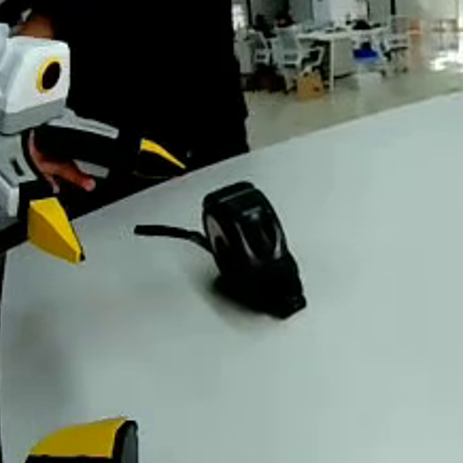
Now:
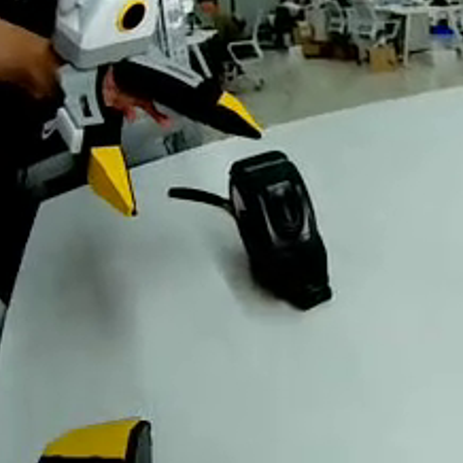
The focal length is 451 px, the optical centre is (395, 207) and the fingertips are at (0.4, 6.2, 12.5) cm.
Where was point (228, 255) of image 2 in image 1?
[203, 278]
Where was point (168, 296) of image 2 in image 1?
[154, 320]
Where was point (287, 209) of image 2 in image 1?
[263, 231]
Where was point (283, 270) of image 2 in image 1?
[259, 286]
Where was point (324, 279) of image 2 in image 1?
[299, 291]
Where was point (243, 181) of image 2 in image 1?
[218, 210]
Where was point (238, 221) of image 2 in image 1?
[212, 248]
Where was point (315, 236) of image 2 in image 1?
[286, 254]
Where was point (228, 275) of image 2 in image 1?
[206, 295]
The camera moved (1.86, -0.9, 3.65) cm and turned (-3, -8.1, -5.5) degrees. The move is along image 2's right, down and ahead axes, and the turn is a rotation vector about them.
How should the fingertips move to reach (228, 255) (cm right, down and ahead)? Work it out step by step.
In image 1: (203, 278)
Lens distortion: too large to triangulate
Depth ~ 34.4 cm
Right of the camera ~ -13.4 cm
Down from the camera ~ 3.9 cm
From the fingertips = (right, down, depth) - fingertips = (-13.4, 3.9, 34.4) - (0.4, 6.2, 12.5) = (-13.8, -2.3, 21.9) cm
Between the fingers? no
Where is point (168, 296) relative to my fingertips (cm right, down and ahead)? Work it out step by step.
In image 1: (154, 320)
Lens distortion: too large to triangulate
Depth ~ 29.8 cm
Right of the camera ~ -16.7 cm
Down from the camera ~ 6.5 cm
From the fingertips = (right, down, depth) - fingertips = (-16.7, 6.5, 29.8) - (0.4, 6.2, 12.5) = (-17.1, 0.3, 17.3) cm
Between the fingers? no
